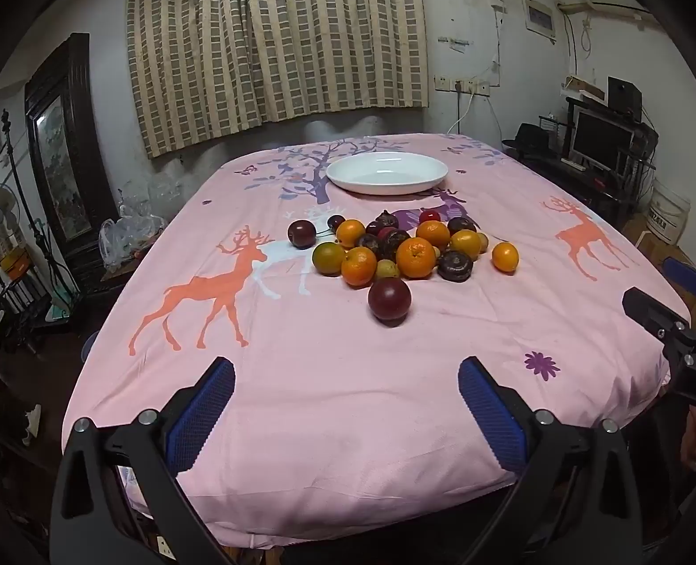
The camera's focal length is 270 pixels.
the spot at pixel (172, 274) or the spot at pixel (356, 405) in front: the spot at pixel (356, 405)
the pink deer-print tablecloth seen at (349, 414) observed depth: 18.5 cm
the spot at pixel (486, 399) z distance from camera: 8.1 cm
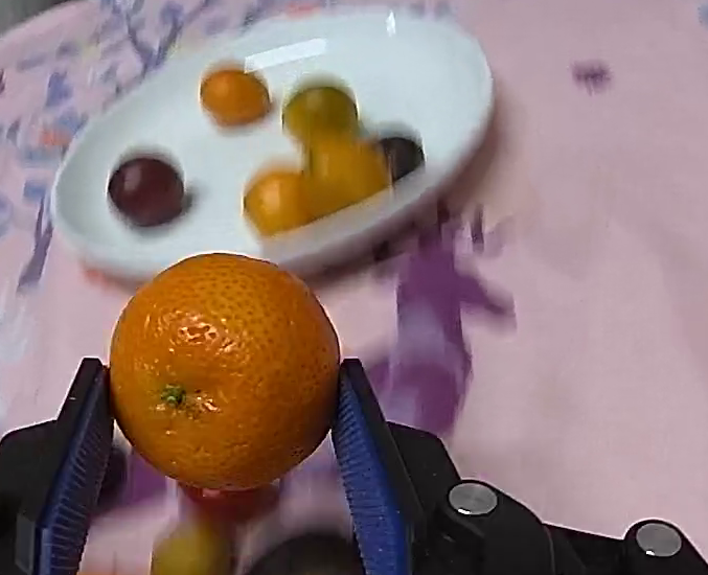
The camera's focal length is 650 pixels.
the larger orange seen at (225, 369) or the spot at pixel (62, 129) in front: the larger orange seen at (225, 369)
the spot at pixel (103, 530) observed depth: 21.6 cm
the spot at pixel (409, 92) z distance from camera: 36.3 cm
